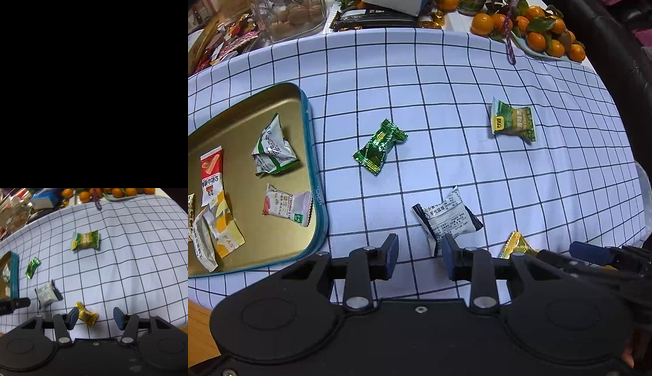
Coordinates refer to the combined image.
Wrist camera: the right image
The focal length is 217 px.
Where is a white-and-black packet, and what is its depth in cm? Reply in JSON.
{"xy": [445, 217], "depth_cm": 20.1}
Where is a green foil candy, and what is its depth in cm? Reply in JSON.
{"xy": [379, 146], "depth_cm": 21.9}
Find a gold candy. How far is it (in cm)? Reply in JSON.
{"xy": [516, 246], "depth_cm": 21.9}
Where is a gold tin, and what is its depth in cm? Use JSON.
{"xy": [311, 162], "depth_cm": 19.4}
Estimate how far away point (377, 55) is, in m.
0.253
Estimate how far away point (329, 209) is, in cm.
21.2
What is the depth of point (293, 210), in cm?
19.4
